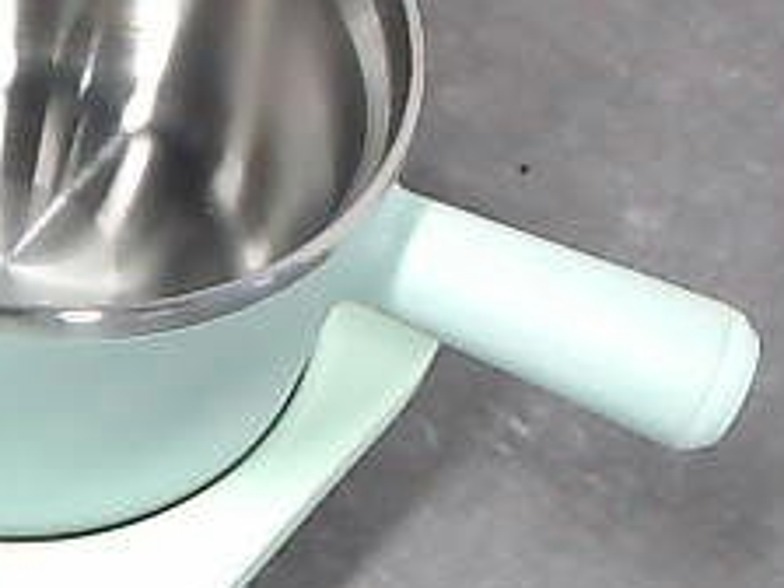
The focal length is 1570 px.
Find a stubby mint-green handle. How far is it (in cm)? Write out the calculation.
Pixel: (621, 341)
Edge pixels: (380, 256), (744, 392)
Size in the image = √((744 - 380)² + (392 - 256)²) = 389 px
Physical size ≈ 7.7 cm
Depth = focal length · physical size / size in the image = 1570 · 7.7 / 389 = 31.1 cm
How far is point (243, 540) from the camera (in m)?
0.350
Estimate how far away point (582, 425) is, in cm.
45.2
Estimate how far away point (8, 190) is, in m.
0.351
